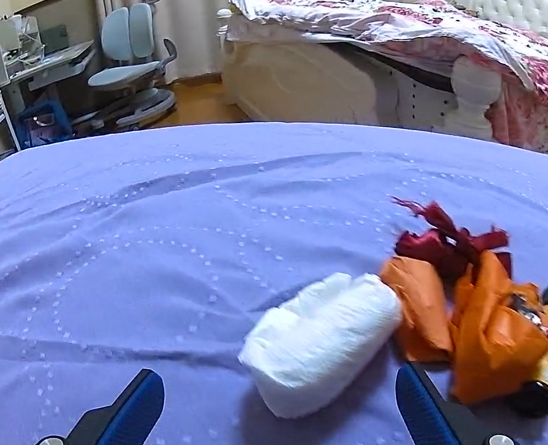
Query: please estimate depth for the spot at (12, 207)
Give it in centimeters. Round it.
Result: About 28 cm
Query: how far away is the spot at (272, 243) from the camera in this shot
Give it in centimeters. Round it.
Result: About 21 cm
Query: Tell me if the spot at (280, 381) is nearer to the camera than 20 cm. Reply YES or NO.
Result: YES
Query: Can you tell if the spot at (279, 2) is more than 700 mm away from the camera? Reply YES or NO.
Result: YES
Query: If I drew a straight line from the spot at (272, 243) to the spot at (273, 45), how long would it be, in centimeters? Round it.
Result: About 136 cm
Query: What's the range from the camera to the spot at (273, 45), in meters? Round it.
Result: About 1.35 m
